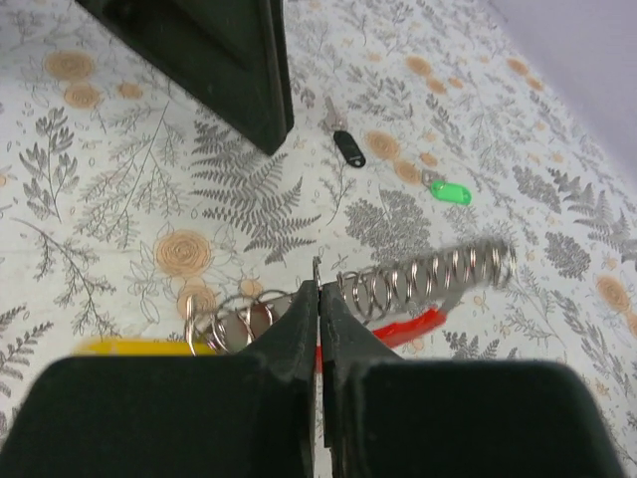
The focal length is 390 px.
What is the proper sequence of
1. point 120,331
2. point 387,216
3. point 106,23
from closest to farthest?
point 106,23, point 120,331, point 387,216

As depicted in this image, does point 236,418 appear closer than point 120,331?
Yes

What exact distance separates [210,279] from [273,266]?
4.8 cm

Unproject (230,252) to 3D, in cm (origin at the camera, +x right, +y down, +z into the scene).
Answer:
(-7.0, 0.7, 29.8)

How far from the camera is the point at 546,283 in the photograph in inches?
15.02

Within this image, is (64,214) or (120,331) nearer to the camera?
(120,331)

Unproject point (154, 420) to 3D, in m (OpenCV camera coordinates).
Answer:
(-0.013, 0.014, 0.031)

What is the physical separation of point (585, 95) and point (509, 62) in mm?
124

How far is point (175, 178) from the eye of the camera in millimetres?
317

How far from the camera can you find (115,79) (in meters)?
0.35

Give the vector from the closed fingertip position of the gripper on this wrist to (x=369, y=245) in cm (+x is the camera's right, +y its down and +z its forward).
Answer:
(4.2, -1.7, 19.2)

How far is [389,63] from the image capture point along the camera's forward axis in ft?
1.64

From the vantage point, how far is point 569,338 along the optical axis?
1.163ft

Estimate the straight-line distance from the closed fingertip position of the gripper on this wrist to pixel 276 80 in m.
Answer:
0.09

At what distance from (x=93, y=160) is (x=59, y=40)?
148 mm

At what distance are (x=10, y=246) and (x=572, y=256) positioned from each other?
50.0 cm

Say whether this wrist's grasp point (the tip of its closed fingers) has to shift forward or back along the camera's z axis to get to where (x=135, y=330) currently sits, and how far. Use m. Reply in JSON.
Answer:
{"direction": "forward", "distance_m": 0.101}

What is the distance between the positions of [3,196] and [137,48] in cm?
20.3

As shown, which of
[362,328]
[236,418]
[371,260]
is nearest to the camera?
[236,418]

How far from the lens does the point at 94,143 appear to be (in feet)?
1.02

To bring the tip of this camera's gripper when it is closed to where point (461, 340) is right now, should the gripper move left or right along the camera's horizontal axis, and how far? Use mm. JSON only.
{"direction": "right", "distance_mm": 115}

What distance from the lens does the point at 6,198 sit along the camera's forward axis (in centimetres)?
26.9

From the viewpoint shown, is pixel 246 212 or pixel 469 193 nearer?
pixel 246 212

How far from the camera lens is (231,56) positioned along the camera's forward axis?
0.488ft

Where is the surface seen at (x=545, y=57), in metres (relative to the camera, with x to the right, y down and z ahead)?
(0.364, -0.302, 0.626)

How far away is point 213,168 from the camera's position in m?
0.33

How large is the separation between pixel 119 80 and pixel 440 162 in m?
0.33
